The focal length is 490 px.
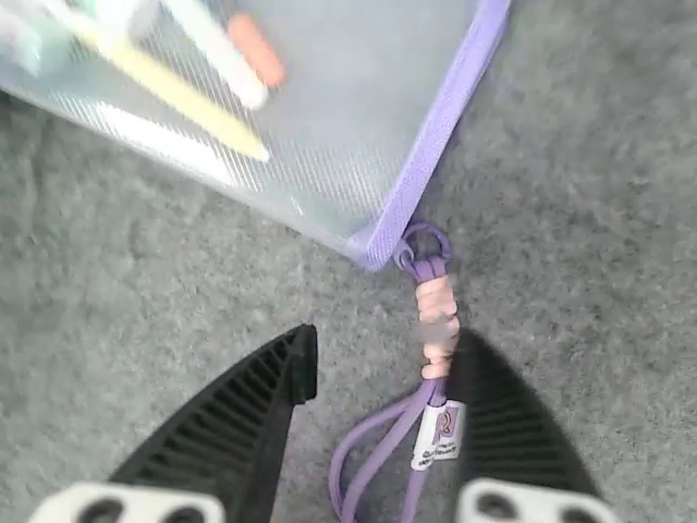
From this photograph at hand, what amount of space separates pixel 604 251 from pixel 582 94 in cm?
6.4

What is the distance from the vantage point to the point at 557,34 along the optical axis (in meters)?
0.192

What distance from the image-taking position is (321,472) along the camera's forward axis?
216 millimetres

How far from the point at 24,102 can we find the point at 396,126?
145 millimetres

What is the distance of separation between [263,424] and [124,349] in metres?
0.136

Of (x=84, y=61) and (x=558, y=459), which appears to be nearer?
(x=558, y=459)

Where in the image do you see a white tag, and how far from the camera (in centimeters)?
[438, 435], 21.4 centimeters

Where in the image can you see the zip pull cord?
(438, 320)

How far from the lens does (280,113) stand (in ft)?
0.637

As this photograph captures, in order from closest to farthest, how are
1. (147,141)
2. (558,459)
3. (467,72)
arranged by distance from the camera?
(558,459)
(467,72)
(147,141)

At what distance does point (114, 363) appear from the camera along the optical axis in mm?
207

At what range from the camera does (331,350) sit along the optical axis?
20.9 cm

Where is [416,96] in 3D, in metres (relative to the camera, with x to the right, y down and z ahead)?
(0.023, -0.065, 0.194)

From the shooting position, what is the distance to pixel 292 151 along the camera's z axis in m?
0.197

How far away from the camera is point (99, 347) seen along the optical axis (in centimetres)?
20.6

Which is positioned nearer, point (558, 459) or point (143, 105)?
point (558, 459)

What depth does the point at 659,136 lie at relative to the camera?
0.199m

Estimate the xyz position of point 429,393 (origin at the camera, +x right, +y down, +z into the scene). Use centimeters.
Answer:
(3.0, 5.7, 21.2)

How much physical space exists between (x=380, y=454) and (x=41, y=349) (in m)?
0.149
